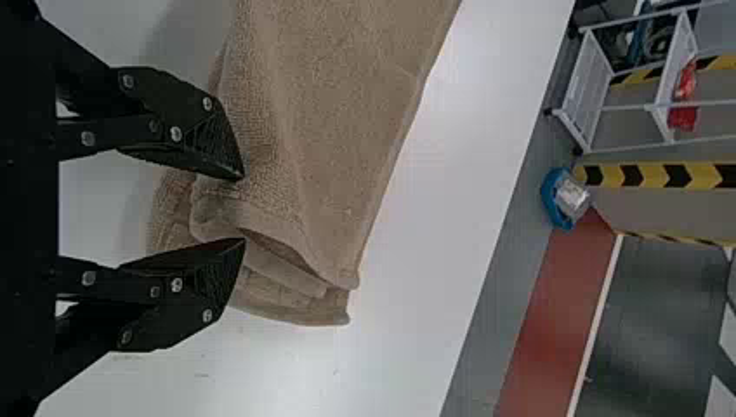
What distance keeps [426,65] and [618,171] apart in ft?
6.848

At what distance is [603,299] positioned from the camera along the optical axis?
2.559 m

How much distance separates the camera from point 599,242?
8.084ft

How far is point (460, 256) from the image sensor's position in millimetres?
421

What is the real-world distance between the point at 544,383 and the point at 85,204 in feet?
8.139

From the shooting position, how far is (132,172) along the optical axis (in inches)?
9.08

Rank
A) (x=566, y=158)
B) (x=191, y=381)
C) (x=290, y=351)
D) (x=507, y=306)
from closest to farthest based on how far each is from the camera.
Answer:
(x=191, y=381), (x=290, y=351), (x=507, y=306), (x=566, y=158)

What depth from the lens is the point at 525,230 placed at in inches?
75.87

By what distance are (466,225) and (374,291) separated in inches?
5.41

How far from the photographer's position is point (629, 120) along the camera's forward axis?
2.046 meters

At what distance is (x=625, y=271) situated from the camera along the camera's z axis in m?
2.765

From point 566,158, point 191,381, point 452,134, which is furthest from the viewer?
point 566,158

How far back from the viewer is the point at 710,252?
13.783 feet

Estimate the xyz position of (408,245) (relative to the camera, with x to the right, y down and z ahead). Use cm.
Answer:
(3.5, 3.8, 37.3)

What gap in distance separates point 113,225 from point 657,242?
12.735 feet

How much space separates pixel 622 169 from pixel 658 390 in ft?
8.817

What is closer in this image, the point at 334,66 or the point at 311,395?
the point at 334,66

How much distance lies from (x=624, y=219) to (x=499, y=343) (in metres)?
1.236

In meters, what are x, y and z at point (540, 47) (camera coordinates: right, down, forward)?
(0.216, -0.206, 0.485)

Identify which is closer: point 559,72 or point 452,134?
point 452,134

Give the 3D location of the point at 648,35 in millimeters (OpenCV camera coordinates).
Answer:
(1631, -1017, 2218)

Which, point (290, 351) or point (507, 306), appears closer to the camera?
point (290, 351)

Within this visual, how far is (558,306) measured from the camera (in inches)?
86.29
